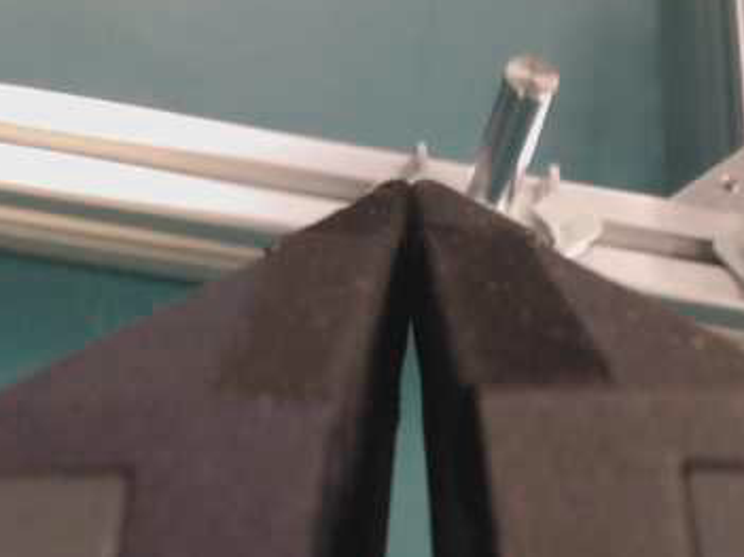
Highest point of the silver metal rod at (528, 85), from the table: 8 centimeters.
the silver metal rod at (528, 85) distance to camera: 29 centimeters.
